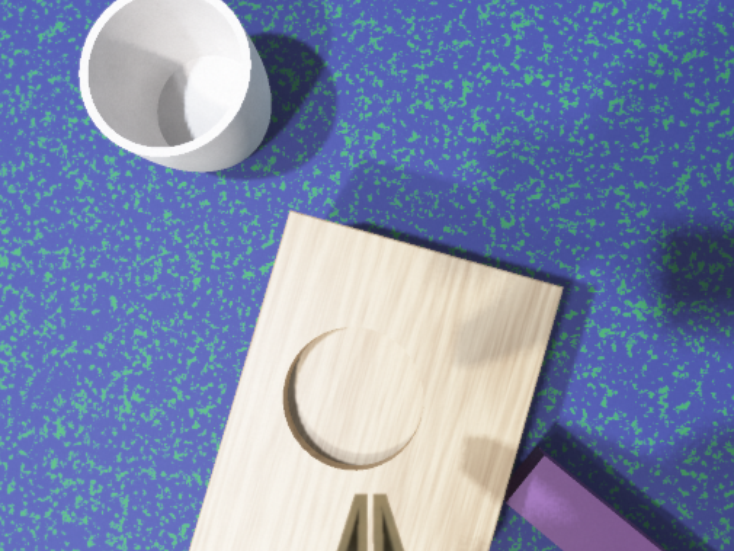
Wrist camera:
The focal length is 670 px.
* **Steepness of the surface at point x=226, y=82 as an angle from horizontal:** 0 degrees
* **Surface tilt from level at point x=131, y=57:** 86 degrees
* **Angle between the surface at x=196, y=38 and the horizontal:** 81 degrees
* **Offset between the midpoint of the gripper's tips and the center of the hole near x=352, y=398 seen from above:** 2 cm
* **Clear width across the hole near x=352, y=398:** 4 cm
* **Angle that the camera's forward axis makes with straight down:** 7 degrees
